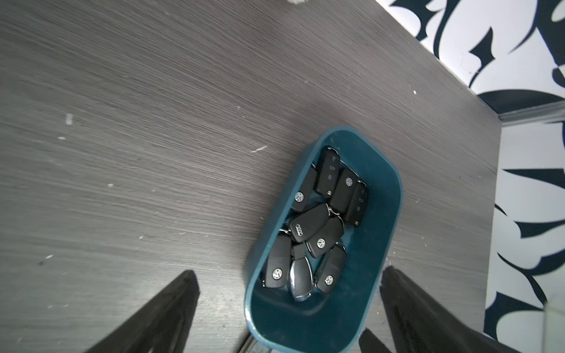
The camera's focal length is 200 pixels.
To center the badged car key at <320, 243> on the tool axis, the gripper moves 5.0 cm to the right and 12.4 cm down.
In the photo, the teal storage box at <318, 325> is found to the right of the gripper.
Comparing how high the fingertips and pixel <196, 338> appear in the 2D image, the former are higher.
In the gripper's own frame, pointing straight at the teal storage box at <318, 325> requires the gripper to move down.
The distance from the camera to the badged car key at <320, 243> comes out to 27.9 cm.
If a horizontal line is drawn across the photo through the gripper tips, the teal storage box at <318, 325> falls below it.
